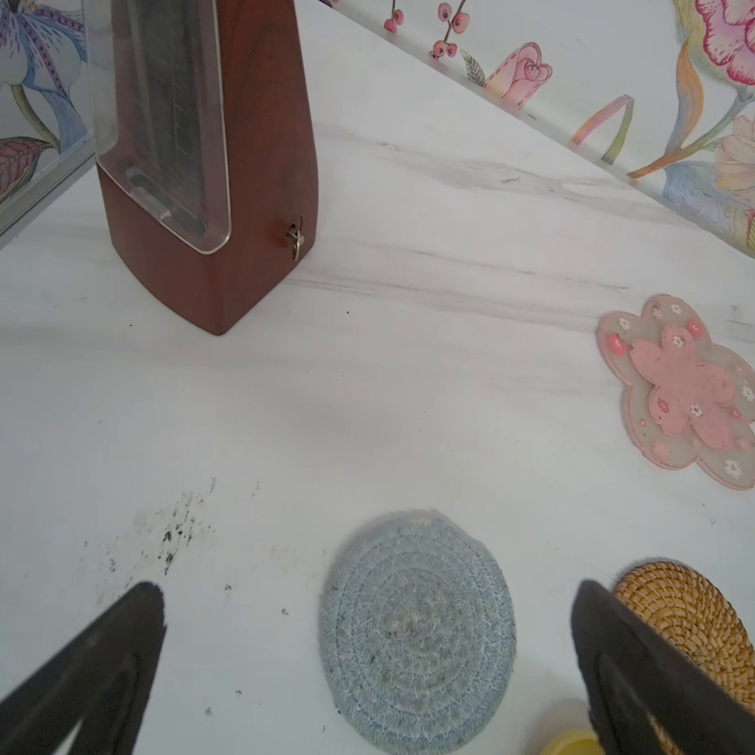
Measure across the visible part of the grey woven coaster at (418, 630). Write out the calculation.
True size ≈ 11.0 cm
Edges: (319, 634), (514, 634)
Size in the image = 514 - 319 = 195 px
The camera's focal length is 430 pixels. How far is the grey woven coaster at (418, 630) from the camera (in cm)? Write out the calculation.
Depth = focal length × true size / size in the image = 430 × 11.0 / 195 = 24.3 cm
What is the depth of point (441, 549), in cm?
24.8
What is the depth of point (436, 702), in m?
0.219
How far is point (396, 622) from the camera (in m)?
0.228
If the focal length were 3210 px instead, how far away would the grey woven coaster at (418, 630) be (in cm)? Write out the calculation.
Depth = focal length × true size / size in the image = 3210 × 11.0 / 195 = 181.1 cm
